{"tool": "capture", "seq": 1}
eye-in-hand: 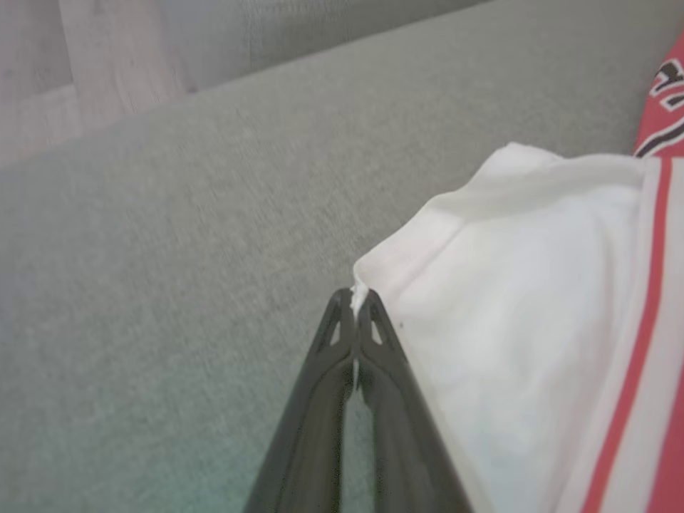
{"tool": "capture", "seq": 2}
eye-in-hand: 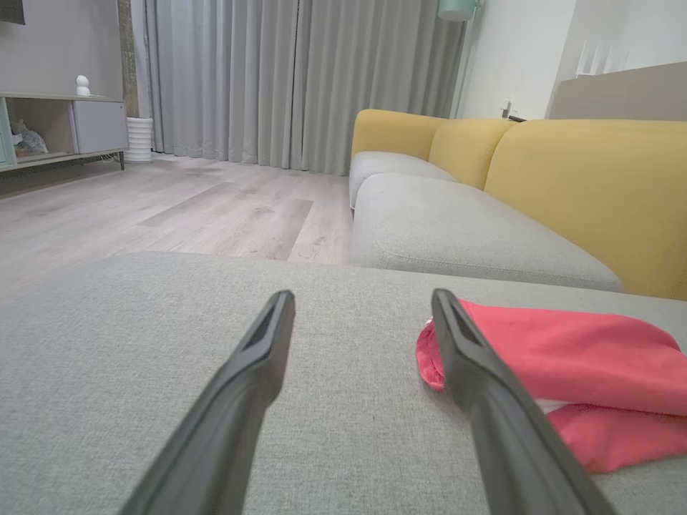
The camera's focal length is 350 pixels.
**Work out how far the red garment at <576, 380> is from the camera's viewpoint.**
21.8cm

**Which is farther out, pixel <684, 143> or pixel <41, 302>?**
pixel <684, 143>

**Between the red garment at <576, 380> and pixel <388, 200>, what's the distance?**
83.8cm

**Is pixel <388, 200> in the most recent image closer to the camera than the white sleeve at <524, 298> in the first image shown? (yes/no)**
no

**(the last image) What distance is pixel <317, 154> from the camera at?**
366.2cm

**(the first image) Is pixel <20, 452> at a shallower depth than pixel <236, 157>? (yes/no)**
yes

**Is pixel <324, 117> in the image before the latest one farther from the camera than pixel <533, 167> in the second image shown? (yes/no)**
no

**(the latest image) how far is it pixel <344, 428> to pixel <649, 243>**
83.0cm

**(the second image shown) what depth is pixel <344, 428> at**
21.8cm

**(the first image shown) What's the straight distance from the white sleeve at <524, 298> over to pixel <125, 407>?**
13.2cm

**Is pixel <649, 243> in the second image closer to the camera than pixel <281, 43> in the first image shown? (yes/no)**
no

